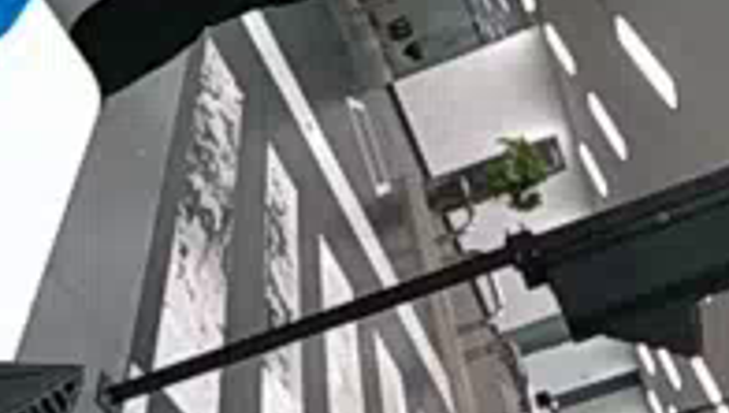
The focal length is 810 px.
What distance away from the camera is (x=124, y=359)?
7.550ft

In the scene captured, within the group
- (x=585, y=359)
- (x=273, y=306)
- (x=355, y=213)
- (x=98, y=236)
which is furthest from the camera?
(x=585, y=359)

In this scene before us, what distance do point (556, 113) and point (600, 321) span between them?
6503mm

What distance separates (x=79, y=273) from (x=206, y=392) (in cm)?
71.7

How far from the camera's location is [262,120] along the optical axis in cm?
460.8

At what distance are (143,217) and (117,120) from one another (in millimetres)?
354

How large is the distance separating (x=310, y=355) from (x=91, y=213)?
185.9 cm

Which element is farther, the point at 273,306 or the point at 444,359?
the point at 444,359

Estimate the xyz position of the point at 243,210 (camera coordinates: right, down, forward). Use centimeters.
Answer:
(-55.5, 1.3, 372.4)

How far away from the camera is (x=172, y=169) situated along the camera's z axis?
3096 mm

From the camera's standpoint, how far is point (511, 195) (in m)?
8.371

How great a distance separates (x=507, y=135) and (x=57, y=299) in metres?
6.667

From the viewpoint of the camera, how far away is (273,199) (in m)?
4.290

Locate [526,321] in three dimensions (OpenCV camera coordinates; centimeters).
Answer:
(196.1, 139.0, 991.2)

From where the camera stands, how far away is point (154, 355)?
246.4 centimetres

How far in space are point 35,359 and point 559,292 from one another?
4.080 feet

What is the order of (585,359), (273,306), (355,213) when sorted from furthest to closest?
1. (585,359)
2. (355,213)
3. (273,306)

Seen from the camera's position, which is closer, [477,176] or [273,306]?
[273,306]

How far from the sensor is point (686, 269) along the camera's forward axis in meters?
1.875

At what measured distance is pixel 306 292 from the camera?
4317 mm

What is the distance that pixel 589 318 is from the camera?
1.915 metres

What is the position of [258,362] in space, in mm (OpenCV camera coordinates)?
(-429, 628, 3311)

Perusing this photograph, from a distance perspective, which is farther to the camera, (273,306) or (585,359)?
(585,359)
